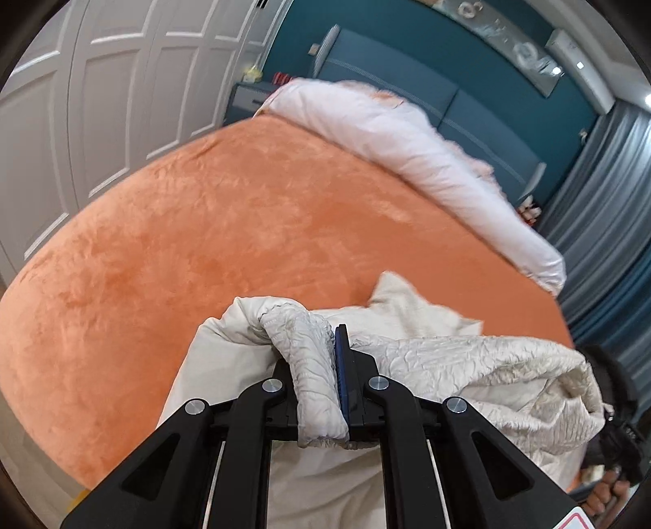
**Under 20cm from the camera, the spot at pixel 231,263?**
no

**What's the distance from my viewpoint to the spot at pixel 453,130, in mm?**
Roughly 1307mm.

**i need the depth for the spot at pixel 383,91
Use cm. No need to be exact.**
The depth is 116cm.

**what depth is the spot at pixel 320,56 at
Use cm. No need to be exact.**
Around 115cm.

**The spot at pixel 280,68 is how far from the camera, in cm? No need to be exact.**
Somewhere near 133cm.

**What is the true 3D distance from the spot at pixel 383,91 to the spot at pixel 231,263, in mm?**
They're about 1417mm apart.

